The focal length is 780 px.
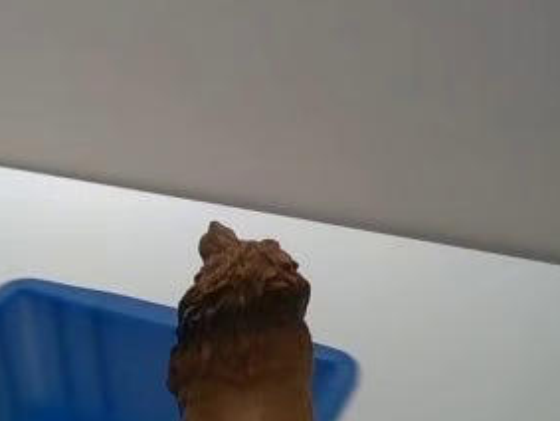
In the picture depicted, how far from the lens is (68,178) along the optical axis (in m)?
0.667

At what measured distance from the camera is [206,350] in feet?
0.539

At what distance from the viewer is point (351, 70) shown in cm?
55.7

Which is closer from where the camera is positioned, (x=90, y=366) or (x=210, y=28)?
(x=90, y=366)

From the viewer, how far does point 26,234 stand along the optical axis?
57.2cm

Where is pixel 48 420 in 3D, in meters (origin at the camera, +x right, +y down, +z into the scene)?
(-0.117, 0.106, 0.380)

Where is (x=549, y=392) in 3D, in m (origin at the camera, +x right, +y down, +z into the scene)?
(0.145, 0.099, 0.422)

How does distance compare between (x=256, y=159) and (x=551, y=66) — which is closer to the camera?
(x=551, y=66)

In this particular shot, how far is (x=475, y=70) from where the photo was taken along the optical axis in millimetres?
529

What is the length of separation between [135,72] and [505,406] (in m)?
0.373

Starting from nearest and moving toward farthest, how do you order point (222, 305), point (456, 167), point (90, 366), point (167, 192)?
point (222, 305), point (90, 366), point (456, 167), point (167, 192)

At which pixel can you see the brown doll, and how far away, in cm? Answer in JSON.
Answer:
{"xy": [238, 396], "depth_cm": 16.0}

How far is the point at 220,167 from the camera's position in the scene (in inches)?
24.55

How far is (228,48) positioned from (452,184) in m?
0.188

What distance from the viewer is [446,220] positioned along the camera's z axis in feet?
1.896

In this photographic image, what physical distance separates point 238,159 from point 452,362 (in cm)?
24.9

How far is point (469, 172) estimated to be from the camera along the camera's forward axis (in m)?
0.557

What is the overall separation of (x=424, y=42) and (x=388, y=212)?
126mm
